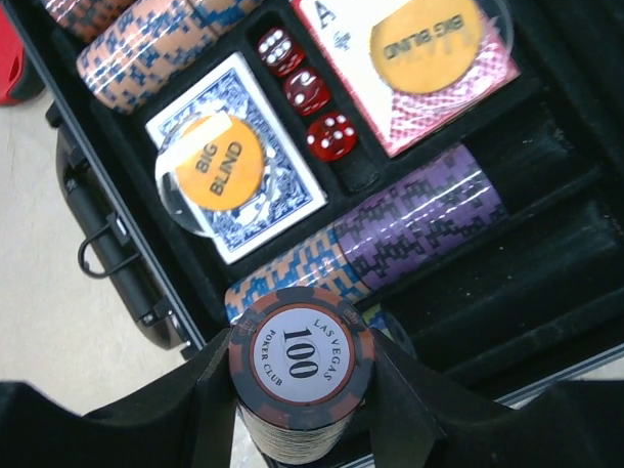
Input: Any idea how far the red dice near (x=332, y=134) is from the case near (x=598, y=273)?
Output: ~136 millimetres
